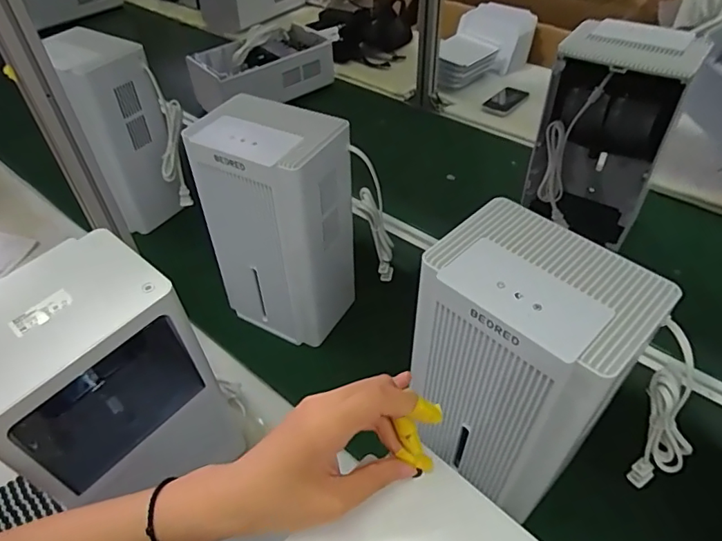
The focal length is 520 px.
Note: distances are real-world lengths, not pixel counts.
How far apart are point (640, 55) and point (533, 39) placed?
2.597ft

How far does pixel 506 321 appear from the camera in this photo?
1.472 ft

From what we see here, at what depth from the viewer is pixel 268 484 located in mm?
299

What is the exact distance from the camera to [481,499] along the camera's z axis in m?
0.33

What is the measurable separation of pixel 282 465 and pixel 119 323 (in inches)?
9.08

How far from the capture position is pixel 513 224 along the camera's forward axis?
52.3 centimetres

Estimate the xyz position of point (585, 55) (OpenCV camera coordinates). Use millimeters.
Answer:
(348, -334, 822)

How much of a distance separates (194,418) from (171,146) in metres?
0.59

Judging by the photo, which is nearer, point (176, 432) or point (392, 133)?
point (176, 432)

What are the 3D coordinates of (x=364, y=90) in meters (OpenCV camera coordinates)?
(0.008, -0.521, 1.492)

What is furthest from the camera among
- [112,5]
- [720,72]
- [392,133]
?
[112,5]

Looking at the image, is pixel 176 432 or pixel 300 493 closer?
pixel 300 493

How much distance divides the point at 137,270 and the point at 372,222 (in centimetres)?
39.8

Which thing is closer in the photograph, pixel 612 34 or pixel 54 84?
pixel 54 84

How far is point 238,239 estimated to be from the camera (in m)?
0.76

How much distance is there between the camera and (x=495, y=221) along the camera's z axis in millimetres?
526

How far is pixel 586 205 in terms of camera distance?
1118mm

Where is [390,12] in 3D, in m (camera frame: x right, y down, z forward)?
(0.092, -0.837, 1.678)

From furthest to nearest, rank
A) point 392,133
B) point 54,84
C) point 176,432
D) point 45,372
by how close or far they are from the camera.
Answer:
point 392,133 > point 54,84 > point 176,432 > point 45,372

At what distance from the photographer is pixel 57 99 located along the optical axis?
0.67 m

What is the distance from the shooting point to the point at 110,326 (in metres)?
0.44

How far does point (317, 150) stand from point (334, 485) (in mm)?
437

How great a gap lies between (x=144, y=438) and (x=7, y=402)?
16.6 centimetres
